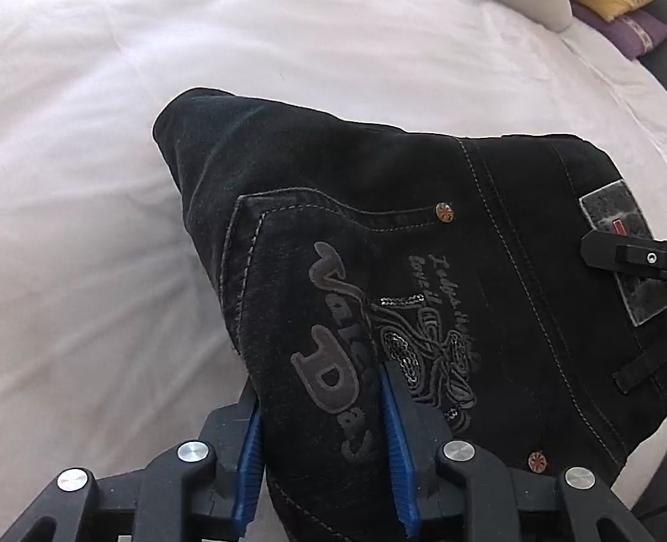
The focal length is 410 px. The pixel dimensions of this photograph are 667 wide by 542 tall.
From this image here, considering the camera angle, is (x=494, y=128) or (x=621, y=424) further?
(x=494, y=128)

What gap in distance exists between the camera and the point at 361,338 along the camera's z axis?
0.351ft

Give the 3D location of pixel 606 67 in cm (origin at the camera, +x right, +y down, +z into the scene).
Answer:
(79.1, -58.8, 88.2)

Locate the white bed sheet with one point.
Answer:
[73, 107]

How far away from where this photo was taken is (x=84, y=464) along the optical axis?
12.9 cm

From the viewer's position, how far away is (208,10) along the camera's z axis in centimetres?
33.7

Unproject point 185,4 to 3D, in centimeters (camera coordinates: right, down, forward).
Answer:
(-14.8, -26.8, 32.9)

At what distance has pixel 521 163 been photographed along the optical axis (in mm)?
184

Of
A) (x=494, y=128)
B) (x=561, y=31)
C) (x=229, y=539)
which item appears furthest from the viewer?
(x=561, y=31)

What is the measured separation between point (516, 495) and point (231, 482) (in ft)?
0.18

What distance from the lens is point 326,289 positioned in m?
0.11

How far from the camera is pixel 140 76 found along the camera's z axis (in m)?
0.25

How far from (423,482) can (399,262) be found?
9.2 centimetres

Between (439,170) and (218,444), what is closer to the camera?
(218,444)

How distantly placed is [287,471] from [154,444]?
8.6 centimetres

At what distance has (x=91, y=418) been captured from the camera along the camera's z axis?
14.1 centimetres

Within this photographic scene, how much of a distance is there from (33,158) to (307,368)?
0.21 metres

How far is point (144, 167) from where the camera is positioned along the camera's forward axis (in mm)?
212
